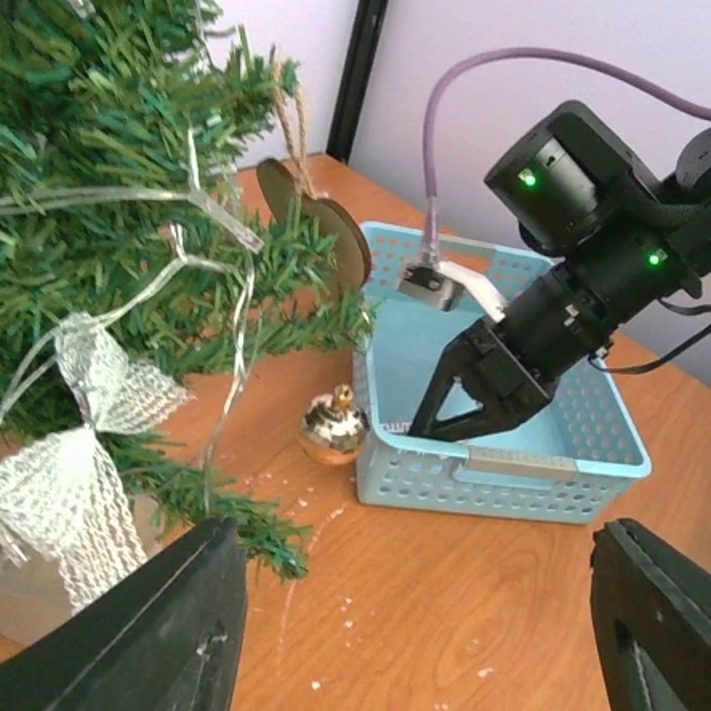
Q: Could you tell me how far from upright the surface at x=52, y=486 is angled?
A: Around 44°.
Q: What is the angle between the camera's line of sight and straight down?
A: Around 51°.
